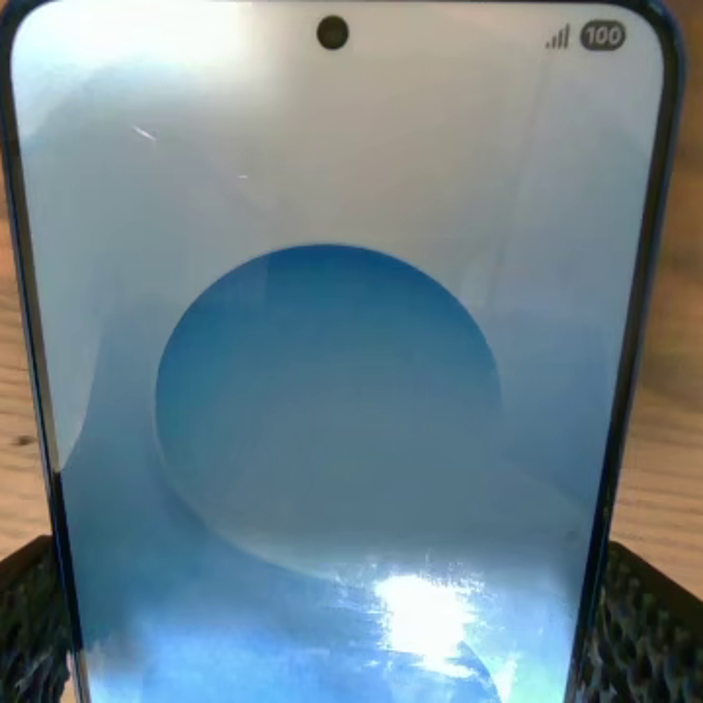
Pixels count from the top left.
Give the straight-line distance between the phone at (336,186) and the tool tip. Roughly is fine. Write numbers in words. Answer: Fifty-seven millimetres
